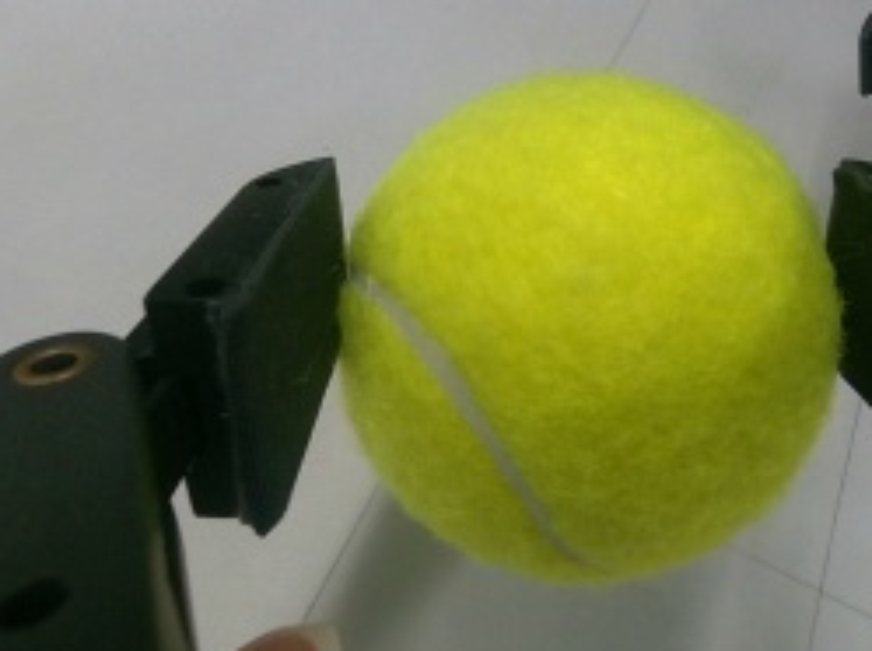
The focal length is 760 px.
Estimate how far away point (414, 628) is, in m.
0.140
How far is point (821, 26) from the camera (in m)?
0.255
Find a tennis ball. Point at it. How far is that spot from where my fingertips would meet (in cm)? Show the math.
Where the fingertips would meet: pixel (569, 247), depth ≈ 10.8 cm
Tennis ball: pixel (590, 302), depth ≈ 6.7 cm
Ahead = object depth − fingertip depth = 6.7 − 10.8 = -4.1 cm
Right of the fingertips ≈ 0.0 cm
Down from the fingertips ≈ 0.7 cm
Straight-line distance = √(ahead² + right² + down²) = √((-4.1)² + 0.0² + 0.7²) = 4.2 cm
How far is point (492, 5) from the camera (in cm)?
22.6
